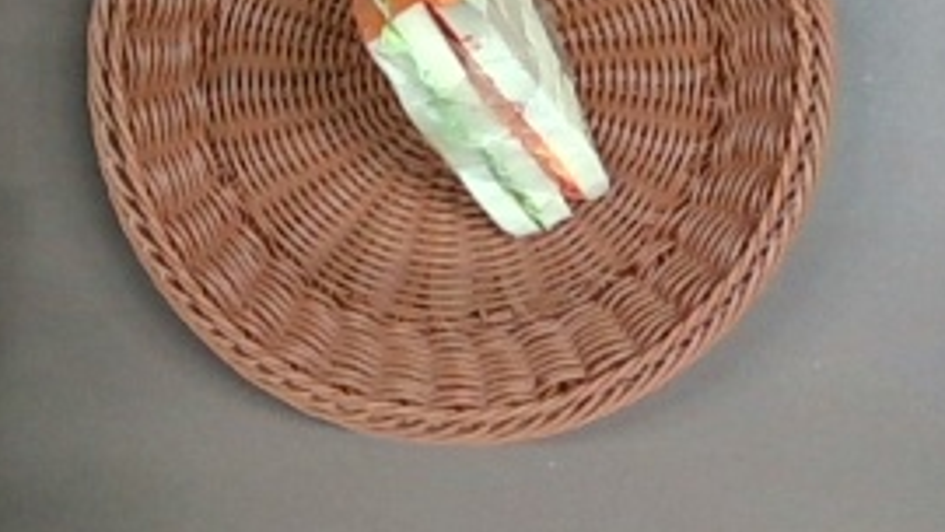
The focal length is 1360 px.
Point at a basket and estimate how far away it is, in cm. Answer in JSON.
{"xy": [257, 218], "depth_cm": 57.5}
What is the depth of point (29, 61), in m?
0.58
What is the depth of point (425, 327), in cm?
57.8
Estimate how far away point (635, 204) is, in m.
0.58
